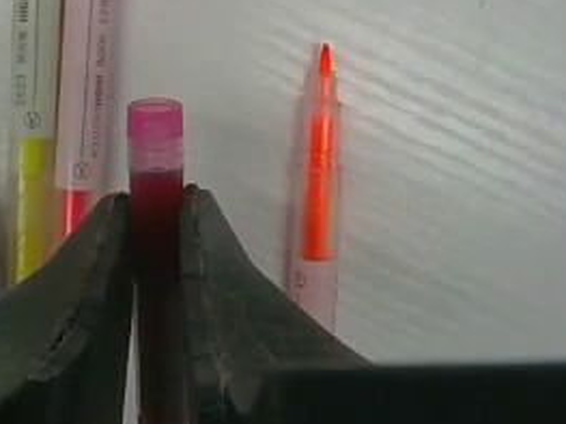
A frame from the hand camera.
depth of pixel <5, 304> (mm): 93
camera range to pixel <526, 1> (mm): 180
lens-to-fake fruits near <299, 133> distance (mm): No fake fruits in view.
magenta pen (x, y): <156, 143>
